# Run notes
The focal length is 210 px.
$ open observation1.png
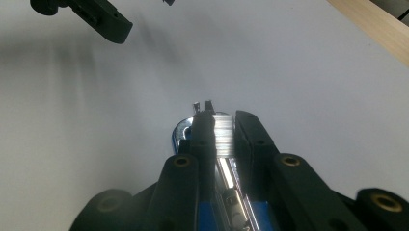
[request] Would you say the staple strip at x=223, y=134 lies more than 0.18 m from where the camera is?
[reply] No
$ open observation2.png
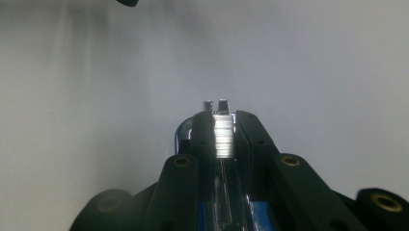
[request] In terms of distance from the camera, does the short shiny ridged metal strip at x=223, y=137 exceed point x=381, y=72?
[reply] No
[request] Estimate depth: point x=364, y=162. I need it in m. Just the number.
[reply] 0.141
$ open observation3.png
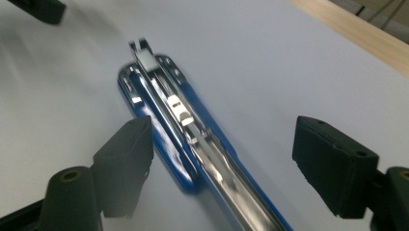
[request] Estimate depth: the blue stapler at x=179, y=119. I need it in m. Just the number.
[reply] 0.152
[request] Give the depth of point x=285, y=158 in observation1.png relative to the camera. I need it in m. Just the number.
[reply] 0.068
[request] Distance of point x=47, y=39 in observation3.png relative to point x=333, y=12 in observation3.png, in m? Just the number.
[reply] 0.399
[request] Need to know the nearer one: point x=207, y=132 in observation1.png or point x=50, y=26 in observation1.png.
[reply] point x=207, y=132 in observation1.png
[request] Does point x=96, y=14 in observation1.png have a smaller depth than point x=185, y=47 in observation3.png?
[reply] Yes
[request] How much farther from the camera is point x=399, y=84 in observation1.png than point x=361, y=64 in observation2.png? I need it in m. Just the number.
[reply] 0.035
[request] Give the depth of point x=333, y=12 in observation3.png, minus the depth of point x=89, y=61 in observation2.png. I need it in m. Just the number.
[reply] 0.136
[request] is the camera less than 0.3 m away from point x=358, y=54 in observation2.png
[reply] Yes
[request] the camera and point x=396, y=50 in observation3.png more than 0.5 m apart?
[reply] No
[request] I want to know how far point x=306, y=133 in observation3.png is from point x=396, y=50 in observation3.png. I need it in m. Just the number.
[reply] 0.310
